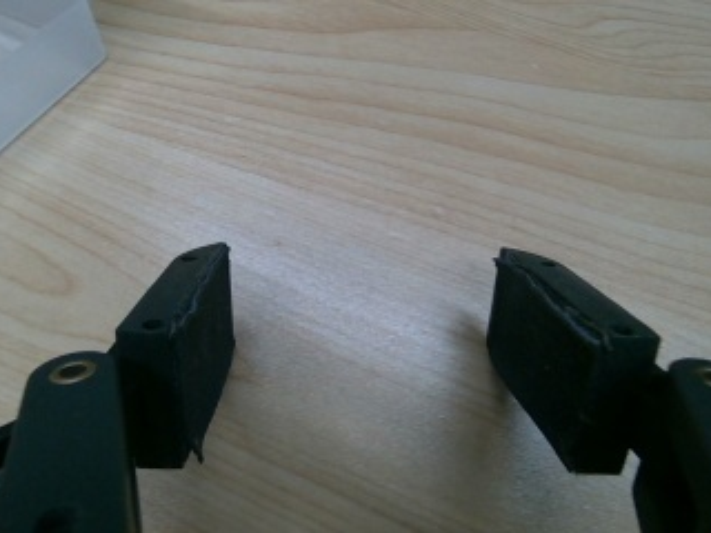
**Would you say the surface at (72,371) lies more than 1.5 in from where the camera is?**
yes

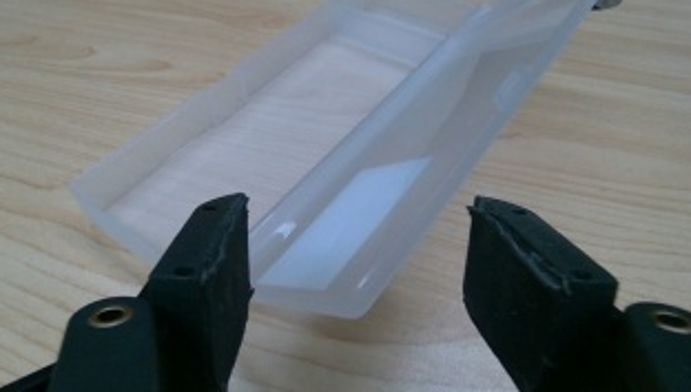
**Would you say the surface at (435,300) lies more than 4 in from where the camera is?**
yes

